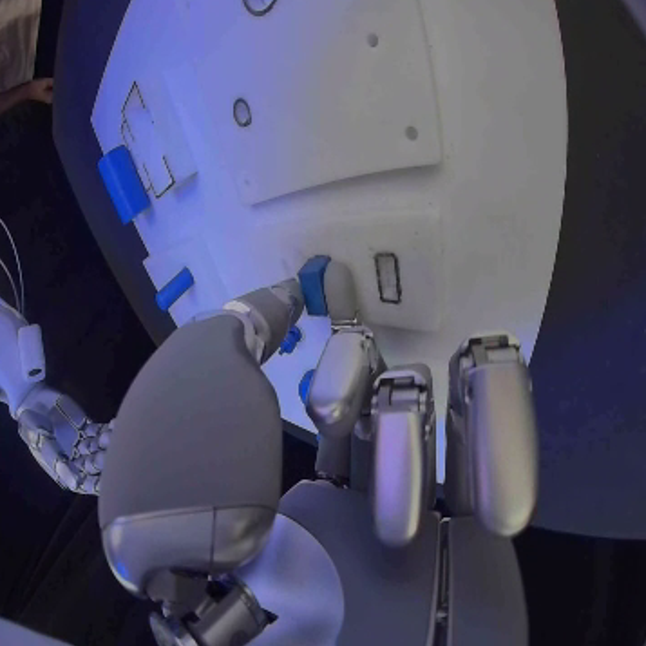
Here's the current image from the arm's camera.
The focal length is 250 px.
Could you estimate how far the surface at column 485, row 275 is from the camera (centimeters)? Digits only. 10.1
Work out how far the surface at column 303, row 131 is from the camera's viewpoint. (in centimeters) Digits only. 10.1
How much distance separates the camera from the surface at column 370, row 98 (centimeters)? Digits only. 8.2
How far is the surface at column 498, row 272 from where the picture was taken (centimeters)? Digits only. 9.7
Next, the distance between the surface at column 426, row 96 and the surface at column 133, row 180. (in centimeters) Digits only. 23.9
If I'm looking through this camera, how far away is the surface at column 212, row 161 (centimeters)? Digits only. 14.4
